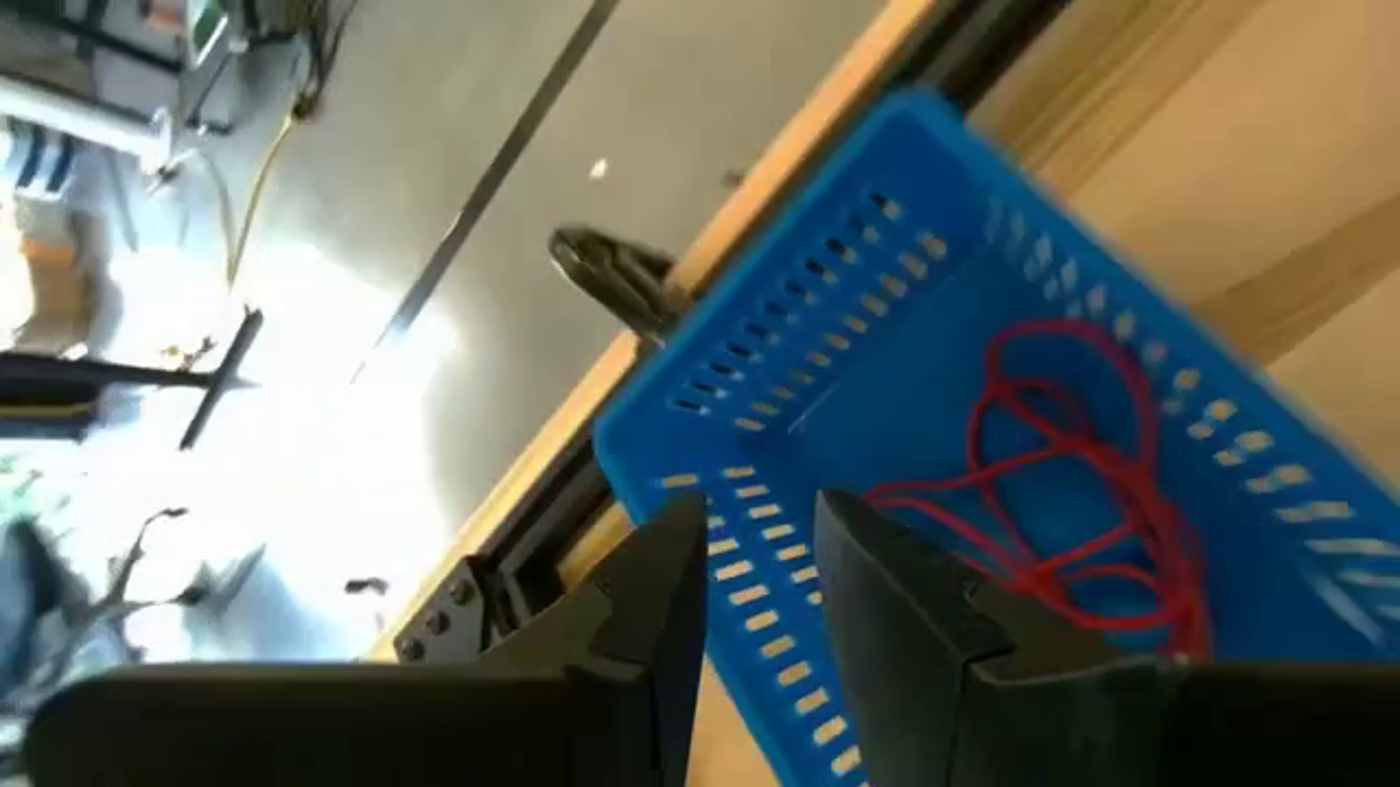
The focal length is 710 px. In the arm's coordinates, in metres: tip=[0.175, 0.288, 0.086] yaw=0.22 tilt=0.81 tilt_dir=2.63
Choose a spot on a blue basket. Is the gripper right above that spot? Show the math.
Blue basket: pixel (963, 394)
Going straight down, the gripper lands at: (966, 518)
Gap right in the picture: about 0.002 m
Gap up in the picture: about 0.031 m
Picture right, in the arm's axes = (cos(yaw), sin(yaw)) = (cos(0.22), sin(0.22)) = (0.976, 0.218)
Picture up, in the arm's axes = (-sin(yaw), cos(yaw)) = (-0.218, 0.976)
Move = gap right * picture right + gap up * picture up = 0.002 * (0.976, 0.218) + 0.031 * (-0.218, 0.976) = (-0.005, 0.031) m
Target = tip + move = (0.175, 0.288) + (-0.005, 0.031) = (0.170, 0.319) m
Length of the move = sqrt((-0.005)^2 + 0.031^2) = 0.031 m
Lined up (within 0.02 m)? 0.031 >= 0.02, so no
